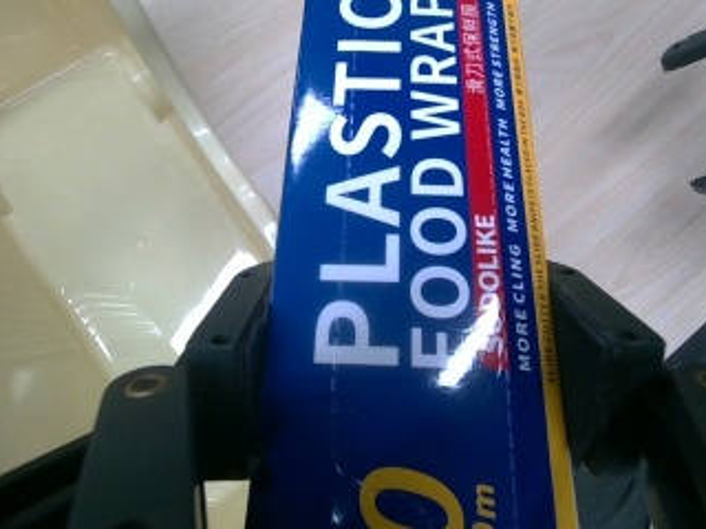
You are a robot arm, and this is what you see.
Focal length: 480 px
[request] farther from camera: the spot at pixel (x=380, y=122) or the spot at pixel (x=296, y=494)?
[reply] The spot at pixel (x=380, y=122)
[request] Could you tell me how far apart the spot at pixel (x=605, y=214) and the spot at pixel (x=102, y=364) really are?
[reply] Approx. 40.3 centimetres
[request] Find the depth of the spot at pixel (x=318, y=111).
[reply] Approx. 11.0 centimetres
